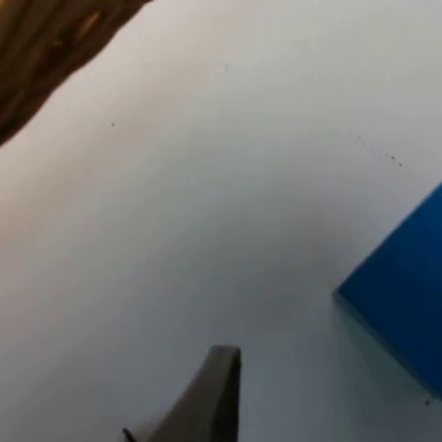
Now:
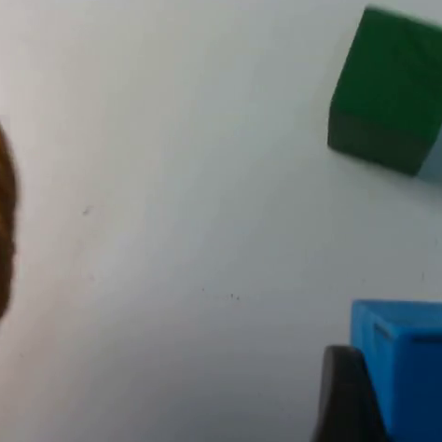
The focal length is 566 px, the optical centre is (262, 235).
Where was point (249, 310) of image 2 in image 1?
[401, 193]
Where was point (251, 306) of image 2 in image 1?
[406, 190]
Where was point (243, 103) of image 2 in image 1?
out of view
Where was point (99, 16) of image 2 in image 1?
out of view
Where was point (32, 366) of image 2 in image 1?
[121, 156]
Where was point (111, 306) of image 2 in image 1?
[237, 124]
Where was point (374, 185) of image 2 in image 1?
out of view
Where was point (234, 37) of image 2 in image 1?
out of view
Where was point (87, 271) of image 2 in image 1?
[223, 71]
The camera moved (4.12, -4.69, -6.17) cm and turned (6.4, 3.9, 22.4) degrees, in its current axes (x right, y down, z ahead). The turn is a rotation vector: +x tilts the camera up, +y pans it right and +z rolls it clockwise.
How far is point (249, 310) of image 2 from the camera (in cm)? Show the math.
In image 1: (401, 193)
Lens distortion: small
Without the rotation = (401, 193) rotated by (-6.4, -3.9, -22.4) degrees = (347, 213)
Shift in x = 347 - 249 = 98 px
Pixels from centre = 347 - 262 = 85 px
Depth = (focal length * move right - pixels from centre * move ahead) / shift = (566 * 4.12 - 85 * (-6.17)) / 98 = (2331.92 - (-524.45)) / 98 = 2856.37 / 98 = 29.1 cm
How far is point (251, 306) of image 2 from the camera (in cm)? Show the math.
In image 1: (406, 190)
Lens distortion: small
Without the rotation = (406, 190) rotated by (-6.4, -3.9, -22.4) degrees = (350, 209)
Shift in x = 350 - 251 = 99 px
Pixels from centre = 350 - 262 = 88 px
Depth = (focal length * move right - pixels from centre * move ahead) / shift = (566 * 4.12 - 88 * (-6.17)) / 99 = (2331.92 - (-542.96)) / 99 = 2874.88 / 99 = 29.0 cm
